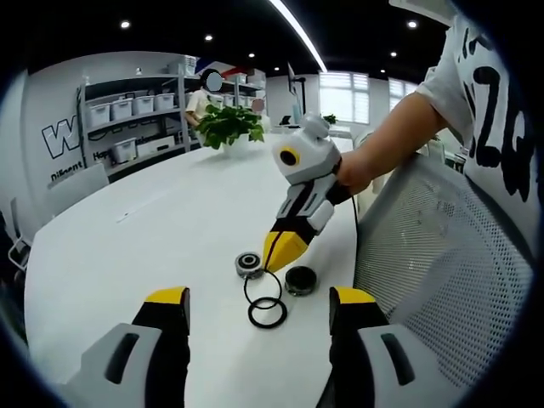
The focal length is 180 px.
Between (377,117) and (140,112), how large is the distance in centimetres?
558.0

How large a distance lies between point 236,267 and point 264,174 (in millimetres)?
451

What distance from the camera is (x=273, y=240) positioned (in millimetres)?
202

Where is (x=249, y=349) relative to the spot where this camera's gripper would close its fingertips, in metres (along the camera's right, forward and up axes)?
(-0.024, 0.033, -0.096)

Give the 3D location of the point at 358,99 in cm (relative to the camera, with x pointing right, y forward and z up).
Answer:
(264.7, 410.4, 317.2)

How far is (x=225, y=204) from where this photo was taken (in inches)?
17.75

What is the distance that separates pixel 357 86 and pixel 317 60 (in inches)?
58.09

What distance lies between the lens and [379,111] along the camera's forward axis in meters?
3.97

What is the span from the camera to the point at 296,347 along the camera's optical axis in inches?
5.89

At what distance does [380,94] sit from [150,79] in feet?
18.24

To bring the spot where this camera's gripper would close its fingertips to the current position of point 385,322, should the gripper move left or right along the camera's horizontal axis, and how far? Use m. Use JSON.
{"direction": "right", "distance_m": 0.052}

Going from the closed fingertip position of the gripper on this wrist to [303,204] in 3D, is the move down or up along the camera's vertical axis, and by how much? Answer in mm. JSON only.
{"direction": "up", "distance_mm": 62}

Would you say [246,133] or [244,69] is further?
[244,69]

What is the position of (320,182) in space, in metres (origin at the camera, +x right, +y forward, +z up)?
(0.064, 0.210, 0.030)

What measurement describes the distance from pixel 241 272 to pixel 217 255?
73 mm

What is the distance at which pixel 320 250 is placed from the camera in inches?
11.37

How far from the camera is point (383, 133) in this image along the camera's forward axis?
23.4 centimetres

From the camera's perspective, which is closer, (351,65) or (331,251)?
(331,251)

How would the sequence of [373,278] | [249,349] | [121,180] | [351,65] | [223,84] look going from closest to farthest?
[249,349]
[373,278]
[121,180]
[223,84]
[351,65]

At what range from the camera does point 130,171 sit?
1.95 metres

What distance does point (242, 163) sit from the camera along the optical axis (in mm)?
807

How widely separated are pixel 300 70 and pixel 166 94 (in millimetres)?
4470

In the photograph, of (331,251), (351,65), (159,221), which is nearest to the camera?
(331,251)

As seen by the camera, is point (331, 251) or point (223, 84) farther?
point (223, 84)

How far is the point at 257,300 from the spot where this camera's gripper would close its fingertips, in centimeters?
11.1

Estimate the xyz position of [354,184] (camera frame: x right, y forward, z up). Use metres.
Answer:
(0.123, 0.235, 0.033)

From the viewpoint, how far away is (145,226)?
14.49 inches
